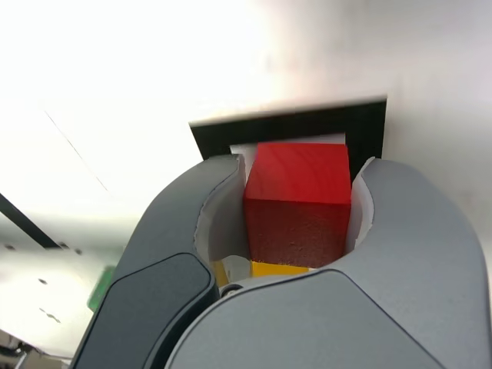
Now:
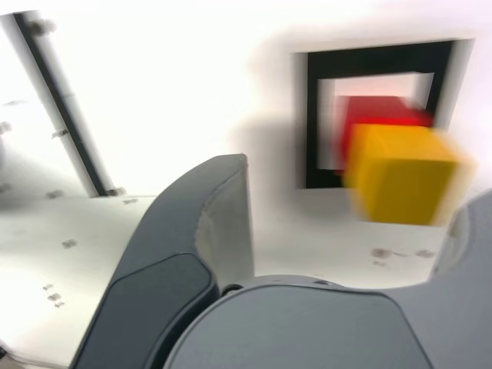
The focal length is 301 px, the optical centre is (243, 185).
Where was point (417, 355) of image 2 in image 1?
on the gripper
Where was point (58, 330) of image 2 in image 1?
[66, 335]
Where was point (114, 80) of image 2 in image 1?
[18, 157]
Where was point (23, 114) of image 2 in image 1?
out of view
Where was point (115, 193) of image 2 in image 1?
[62, 244]
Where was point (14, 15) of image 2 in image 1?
out of view
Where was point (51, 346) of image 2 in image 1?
[67, 345]
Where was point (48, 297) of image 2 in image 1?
[47, 315]
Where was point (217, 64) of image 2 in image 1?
[112, 139]
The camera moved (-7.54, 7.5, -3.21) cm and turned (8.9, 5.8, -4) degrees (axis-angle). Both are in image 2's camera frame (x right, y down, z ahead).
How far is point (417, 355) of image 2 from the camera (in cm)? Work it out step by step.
In image 1: it moves with the camera, so can't triangulate
Depth by eye ≈ 4.8 cm
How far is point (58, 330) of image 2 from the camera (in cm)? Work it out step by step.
In image 1: (66, 335)
Lens distortion: small
Without the rotation = (66, 335) rotated by (-8.9, -5.8, 4) degrees = (-13, 397)
Shift in x = -13 - 58 = -71 px
Pixels from centre = -13 - 243 = -256 px
Depth = (focal length · move right - pixels from centre · move ahead) / shift = (301 · (-7.54) - (-256) · (-3.21)) / (-71) = (-2269.54 - 821.76) / (-71) = -3091.3 / (-71) = 43.5 cm
